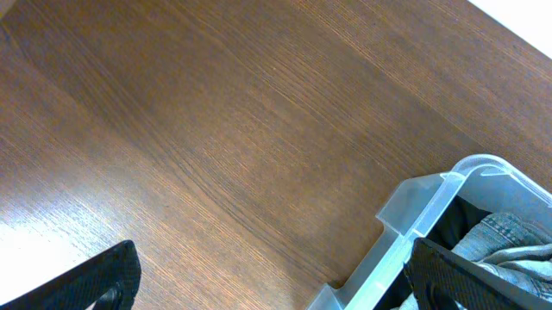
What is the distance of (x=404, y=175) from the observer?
35.5 centimetres

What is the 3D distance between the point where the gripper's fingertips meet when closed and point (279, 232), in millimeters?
264

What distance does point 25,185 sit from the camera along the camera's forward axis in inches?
14.14

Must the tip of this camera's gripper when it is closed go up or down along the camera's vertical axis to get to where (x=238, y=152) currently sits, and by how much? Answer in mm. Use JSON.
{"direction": "up", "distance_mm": 37}

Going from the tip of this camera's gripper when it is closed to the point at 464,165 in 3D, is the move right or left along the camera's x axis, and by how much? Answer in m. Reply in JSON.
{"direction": "right", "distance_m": 0.160}

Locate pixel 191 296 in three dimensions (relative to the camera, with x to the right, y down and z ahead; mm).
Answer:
(-106, 176, 347)

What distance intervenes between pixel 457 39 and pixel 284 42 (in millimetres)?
229

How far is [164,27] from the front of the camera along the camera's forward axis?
1.222 ft

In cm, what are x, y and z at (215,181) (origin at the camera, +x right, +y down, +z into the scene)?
(-7.8, 3.2, 35.7)

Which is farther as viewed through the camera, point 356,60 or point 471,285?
point 356,60

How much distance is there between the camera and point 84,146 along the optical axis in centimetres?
36.2

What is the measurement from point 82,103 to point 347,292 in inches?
16.24

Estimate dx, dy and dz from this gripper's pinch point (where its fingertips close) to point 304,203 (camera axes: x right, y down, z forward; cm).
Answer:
(3.6, 2.7, 25.8)

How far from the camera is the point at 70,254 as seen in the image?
1.155 ft

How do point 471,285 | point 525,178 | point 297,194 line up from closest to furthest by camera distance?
point 471,285
point 525,178
point 297,194

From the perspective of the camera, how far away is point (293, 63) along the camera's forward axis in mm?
367

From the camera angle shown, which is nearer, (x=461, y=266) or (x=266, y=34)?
(x=461, y=266)

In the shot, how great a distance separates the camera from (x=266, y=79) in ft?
1.199

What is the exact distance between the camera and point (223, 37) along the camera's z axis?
14.59 inches

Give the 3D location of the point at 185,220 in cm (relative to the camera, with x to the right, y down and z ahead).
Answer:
(-11.6, 8.2, 35.4)

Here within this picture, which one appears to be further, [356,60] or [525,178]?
[356,60]

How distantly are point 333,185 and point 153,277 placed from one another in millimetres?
255

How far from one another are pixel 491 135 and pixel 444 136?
6.0 cm

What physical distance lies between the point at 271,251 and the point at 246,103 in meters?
0.190

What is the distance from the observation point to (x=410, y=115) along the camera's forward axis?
36.0 cm

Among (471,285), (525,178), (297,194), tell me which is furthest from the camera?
(297,194)

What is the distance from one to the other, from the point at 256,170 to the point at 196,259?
13.5 cm
